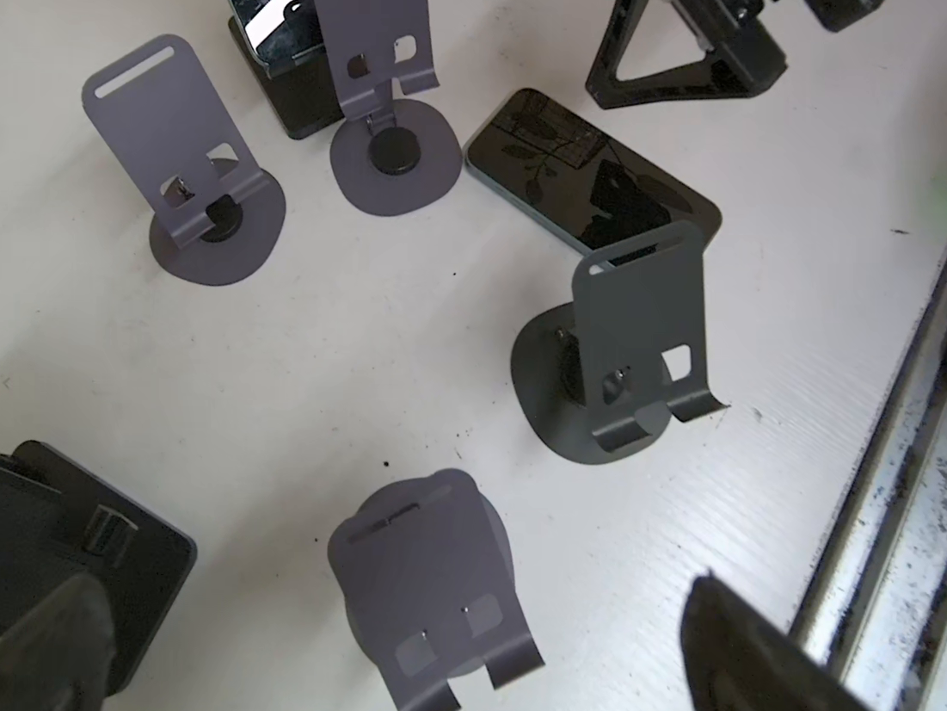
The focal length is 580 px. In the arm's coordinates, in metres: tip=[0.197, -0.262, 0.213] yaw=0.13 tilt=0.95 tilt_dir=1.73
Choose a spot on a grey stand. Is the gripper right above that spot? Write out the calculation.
Grey stand: pixel (431, 590)
Going straight down, the gripper lands at: (409, 601)
Gap right in the picture ≈ 0.008 m
Gap up in the picture ≈ 0.003 m
Picture right, in the arm's axes = (cos(yaw), sin(yaw)) = (cos(0.13), sin(0.13)) = (0.992, 0.130)
Picture up, in the arm's axes = (-sin(yaw), cos(yaw)) = (-0.130, 0.992)
Move = gap right × picture right + gap up × picture up = 0.008 × (0.992, 0.130) + 0.003 × (-0.130, 0.992) = (0.008, 0.004) m
Target = tip + move = (0.197, -0.262) + (0.008, 0.004) = (0.205, -0.258) m
Length of the move = √(0.008² + 0.004²) = 0.009 m
Lined up (within 0.02 m)? 0.009 < 0.02, so yes
